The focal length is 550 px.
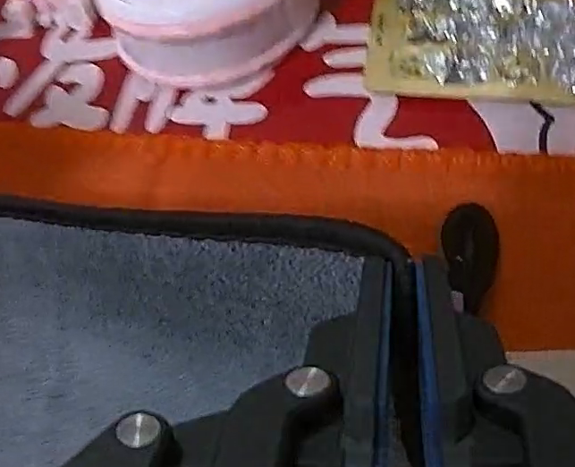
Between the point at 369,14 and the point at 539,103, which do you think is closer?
the point at 539,103

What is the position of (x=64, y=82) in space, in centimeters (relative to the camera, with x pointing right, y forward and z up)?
(-11.6, 25.5, 7.0)

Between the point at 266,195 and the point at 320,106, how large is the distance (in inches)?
1.84

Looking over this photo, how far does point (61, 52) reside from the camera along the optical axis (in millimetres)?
265

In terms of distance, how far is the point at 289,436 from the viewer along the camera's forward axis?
0.237ft

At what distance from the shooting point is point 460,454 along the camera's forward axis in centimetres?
6.8

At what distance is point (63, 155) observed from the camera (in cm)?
23.4

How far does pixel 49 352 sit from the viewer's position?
0.601 ft

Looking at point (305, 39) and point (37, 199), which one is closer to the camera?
point (37, 199)

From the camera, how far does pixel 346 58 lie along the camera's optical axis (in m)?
0.234

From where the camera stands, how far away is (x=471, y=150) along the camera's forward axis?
0.669 feet

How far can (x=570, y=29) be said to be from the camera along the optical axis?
0.217 m

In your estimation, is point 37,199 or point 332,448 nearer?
point 332,448

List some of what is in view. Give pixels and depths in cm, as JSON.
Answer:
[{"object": "blister pack", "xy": [489, 47], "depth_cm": 22.1}, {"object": "towel", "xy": [87, 347], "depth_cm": 18.2}]

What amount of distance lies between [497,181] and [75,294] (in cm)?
16.3

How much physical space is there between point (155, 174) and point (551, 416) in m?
0.186

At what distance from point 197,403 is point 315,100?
132 millimetres

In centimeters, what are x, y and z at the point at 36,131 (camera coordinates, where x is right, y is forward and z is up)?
(-12.3, 24.3, 4.3)
